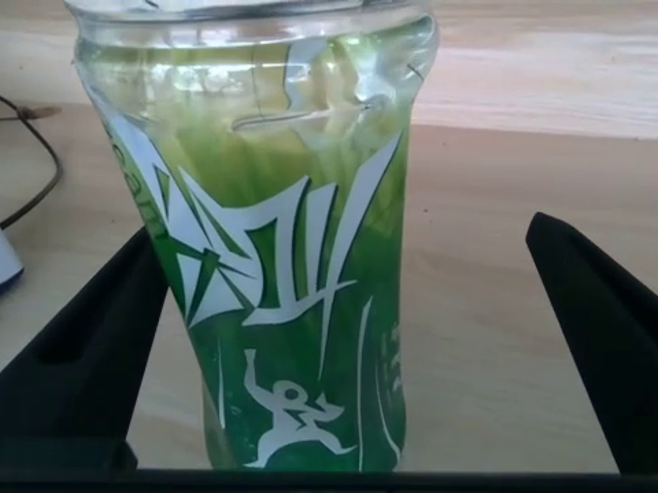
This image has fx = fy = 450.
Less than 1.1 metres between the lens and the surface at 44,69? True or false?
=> true
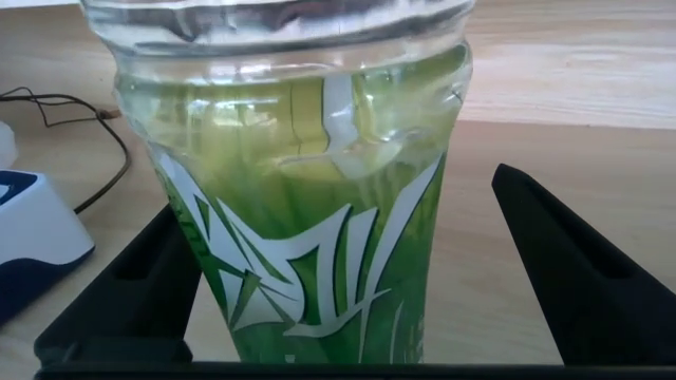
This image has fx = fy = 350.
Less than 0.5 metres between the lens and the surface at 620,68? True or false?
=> true
